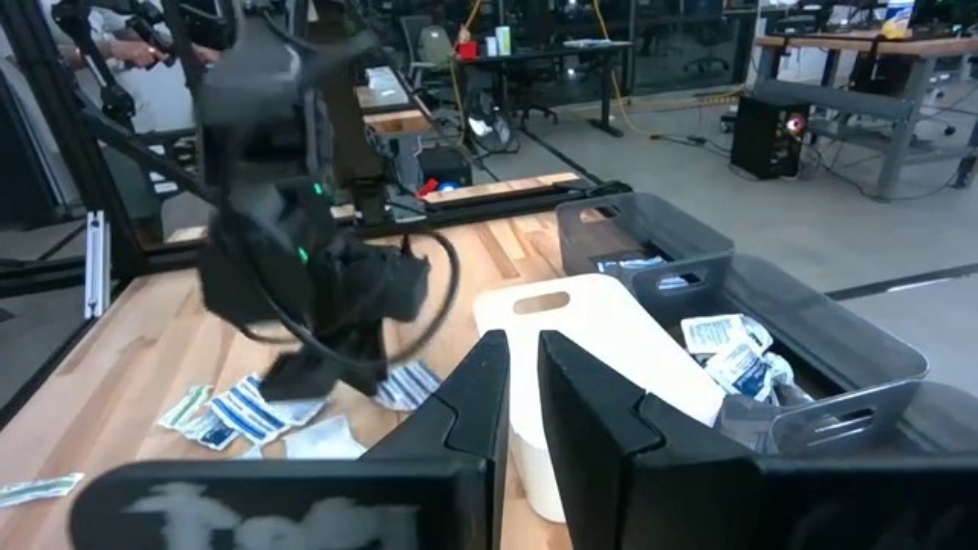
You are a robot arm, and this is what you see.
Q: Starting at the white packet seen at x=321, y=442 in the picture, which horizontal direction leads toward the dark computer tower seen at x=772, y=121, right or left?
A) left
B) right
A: B) right
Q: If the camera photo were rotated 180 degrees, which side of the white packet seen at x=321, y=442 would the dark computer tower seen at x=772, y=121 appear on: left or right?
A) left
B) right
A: A) left
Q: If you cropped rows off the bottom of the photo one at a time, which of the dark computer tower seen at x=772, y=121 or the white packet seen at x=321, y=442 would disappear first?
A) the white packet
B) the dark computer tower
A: A) the white packet
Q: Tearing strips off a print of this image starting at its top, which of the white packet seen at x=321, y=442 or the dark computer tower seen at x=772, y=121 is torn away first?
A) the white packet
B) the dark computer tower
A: B) the dark computer tower
